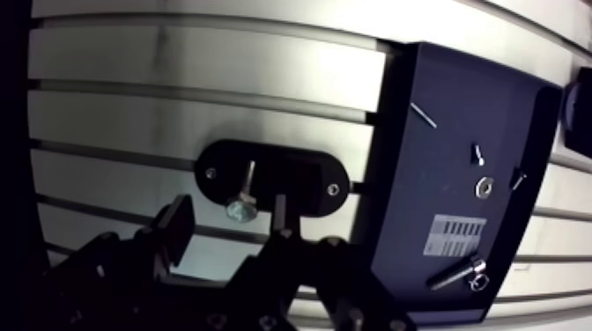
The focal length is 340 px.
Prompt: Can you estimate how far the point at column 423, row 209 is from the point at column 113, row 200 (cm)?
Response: about 24 centimeters

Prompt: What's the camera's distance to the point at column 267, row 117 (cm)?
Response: about 22 centimeters

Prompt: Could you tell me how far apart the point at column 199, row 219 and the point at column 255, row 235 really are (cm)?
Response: about 4 centimeters

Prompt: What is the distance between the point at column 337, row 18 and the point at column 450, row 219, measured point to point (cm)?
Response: about 17 centimeters

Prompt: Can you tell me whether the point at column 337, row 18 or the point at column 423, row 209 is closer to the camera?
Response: the point at column 337, row 18

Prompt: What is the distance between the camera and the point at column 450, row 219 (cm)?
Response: about 24 centimeters

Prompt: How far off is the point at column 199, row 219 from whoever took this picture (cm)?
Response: about 24 centimeters

